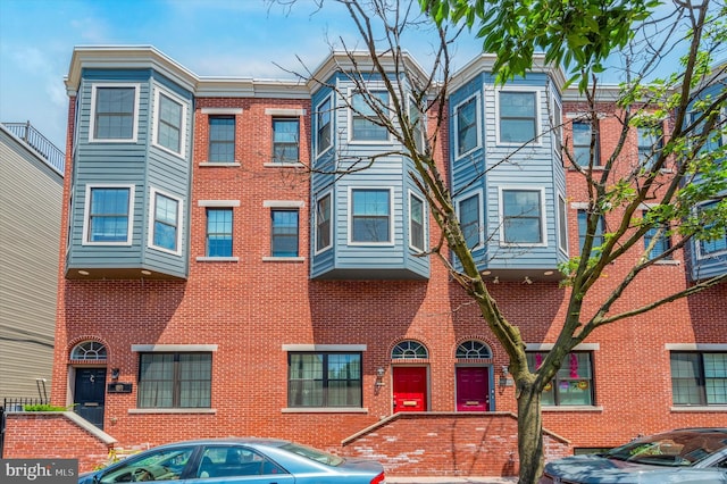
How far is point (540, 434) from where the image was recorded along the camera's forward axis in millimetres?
9242

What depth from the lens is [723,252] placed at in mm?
17250

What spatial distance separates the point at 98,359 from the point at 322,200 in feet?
24.1

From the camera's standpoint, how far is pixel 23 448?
14.7 m

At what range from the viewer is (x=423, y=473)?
46.9 ft

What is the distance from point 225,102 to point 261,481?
44.7ft

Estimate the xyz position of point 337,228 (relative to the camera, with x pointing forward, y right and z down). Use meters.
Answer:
(17.14, -0.67, -0.34)

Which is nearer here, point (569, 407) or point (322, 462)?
point (322, 462)

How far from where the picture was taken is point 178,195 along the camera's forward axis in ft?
58.7

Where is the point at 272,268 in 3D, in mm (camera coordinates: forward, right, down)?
(18031, -2530, 739)

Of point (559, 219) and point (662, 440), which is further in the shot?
point (559, 219)

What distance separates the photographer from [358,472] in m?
7.79

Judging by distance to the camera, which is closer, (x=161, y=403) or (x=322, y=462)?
(x=322, y=462)

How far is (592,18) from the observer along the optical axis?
6215 mm

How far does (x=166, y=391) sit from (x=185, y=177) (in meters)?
5.83

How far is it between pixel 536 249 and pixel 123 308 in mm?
11085

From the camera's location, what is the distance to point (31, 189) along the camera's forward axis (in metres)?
23.2

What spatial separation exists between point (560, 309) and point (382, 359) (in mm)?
5134

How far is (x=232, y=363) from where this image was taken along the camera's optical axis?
1742 centimetres

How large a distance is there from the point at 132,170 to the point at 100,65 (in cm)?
313

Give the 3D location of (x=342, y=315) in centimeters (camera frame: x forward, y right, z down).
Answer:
(1777, -57, 200)
